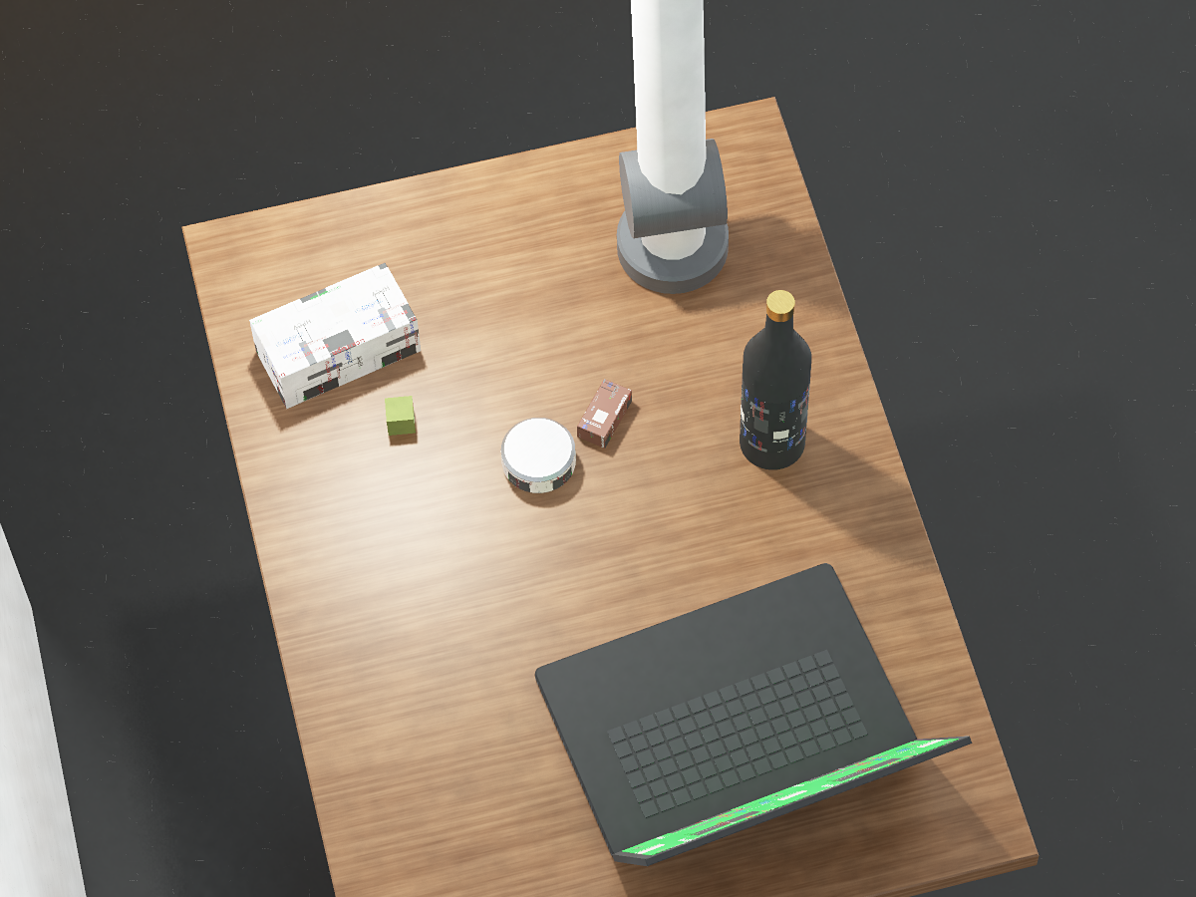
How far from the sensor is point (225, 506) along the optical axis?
15.449 ft

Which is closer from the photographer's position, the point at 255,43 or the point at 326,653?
the point at 326,653

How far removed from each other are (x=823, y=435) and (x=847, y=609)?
0.764ft

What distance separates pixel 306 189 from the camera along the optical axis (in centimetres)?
498.2

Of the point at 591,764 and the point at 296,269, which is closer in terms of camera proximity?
the point at 591,764

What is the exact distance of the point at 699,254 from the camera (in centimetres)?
383.6

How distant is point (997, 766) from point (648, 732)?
38.2 centimetres

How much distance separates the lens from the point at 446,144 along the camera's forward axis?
5.02m

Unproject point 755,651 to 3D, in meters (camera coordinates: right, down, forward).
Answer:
(0.175, 0.225, 3.602)

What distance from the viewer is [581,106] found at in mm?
5051

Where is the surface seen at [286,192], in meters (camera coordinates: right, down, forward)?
(-0.478, -0.392, 4.980)

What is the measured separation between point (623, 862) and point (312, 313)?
0.77 m

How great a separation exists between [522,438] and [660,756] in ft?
1.38

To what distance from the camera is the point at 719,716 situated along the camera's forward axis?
11.688 ft

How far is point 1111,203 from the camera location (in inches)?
194.66

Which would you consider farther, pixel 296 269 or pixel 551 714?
pixel 296 269

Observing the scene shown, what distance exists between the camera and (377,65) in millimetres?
5097

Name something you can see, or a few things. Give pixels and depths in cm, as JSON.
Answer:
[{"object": "laptop", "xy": [730, 717], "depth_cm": 356.3}, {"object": "can", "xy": [538, 454], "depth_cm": 370.4}]
